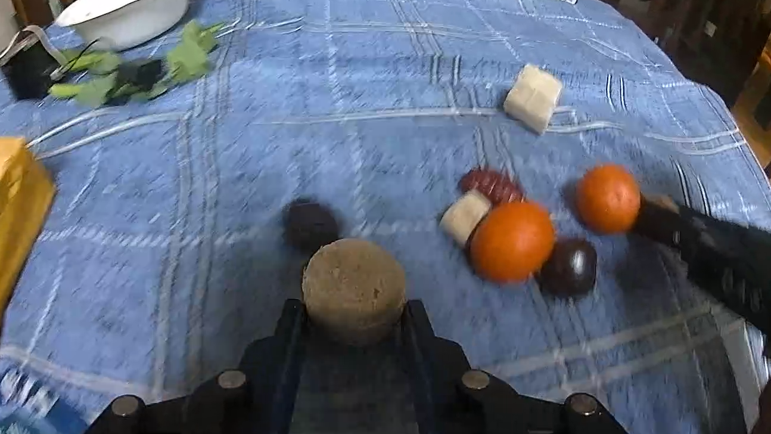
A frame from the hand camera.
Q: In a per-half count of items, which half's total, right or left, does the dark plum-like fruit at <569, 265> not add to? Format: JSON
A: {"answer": "left"}
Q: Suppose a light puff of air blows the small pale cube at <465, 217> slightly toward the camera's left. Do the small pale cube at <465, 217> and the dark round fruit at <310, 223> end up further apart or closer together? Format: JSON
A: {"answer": "closer together"}
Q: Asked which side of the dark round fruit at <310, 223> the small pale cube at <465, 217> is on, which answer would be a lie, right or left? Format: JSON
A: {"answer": "left"}
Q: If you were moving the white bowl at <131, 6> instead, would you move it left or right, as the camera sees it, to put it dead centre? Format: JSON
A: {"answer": "right"}
